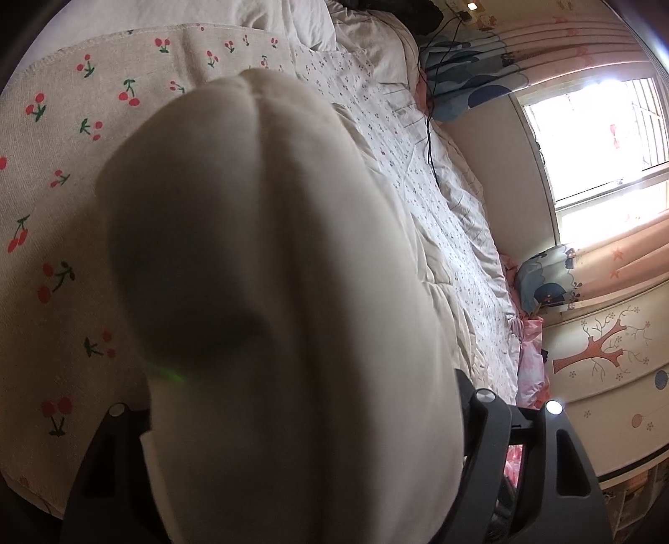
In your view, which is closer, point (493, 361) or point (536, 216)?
point (493, 361)

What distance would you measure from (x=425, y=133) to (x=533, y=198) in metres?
0.76

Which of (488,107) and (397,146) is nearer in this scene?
(397,146)

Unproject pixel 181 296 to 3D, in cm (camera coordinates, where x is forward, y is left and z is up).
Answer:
(4.7, 3.2, -0.3)

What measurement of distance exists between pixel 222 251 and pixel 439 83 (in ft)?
3.46

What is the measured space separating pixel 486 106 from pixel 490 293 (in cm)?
75.7

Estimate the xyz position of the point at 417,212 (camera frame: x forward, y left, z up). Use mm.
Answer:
(449, -151, 127)

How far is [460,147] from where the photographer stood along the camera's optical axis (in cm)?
90.3

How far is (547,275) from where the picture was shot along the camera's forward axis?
1.06 metres

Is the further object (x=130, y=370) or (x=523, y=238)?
(x=523, y=238)

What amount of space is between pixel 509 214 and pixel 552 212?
0.26 meters

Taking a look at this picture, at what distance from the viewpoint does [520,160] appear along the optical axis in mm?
836

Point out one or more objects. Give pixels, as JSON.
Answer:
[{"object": "window", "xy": [593, 138]}]

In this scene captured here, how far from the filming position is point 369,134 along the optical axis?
15.49 inches

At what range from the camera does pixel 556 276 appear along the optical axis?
1.04 meters

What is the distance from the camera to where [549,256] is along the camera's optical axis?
1.02 m

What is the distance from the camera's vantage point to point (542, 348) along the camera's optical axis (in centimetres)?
133.5

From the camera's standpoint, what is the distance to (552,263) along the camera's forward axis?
1.01 meters
